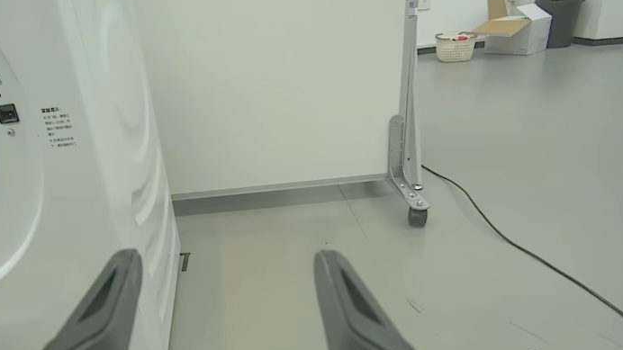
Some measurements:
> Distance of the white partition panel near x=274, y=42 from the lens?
1.102m.
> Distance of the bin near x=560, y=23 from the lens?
3.318m.
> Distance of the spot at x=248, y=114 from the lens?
1.156m.
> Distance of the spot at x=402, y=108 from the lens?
1.247m.
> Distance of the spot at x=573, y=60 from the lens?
3.065m.
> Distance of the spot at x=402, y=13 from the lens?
1.142m.
